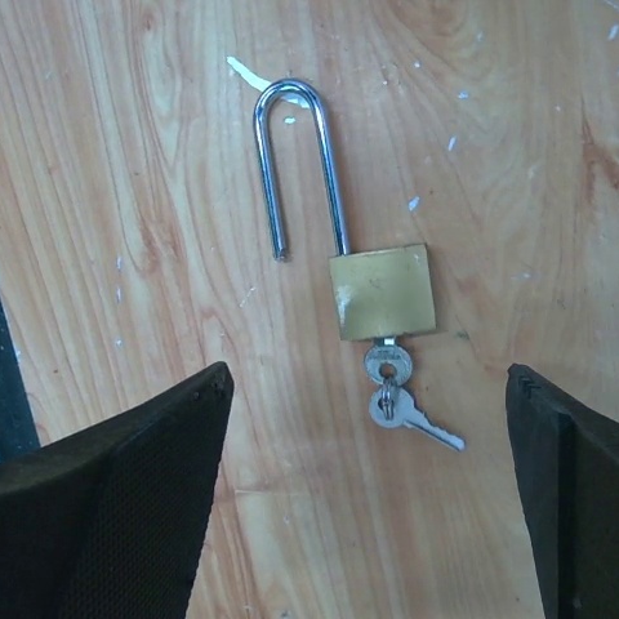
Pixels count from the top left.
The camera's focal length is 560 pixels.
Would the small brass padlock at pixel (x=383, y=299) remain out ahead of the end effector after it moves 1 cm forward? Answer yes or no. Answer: yes
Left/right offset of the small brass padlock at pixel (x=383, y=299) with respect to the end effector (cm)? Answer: 0.3 cm right
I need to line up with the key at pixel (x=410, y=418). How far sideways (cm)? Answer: 1.2 cm right
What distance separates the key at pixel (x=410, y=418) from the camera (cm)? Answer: 18.1 cm
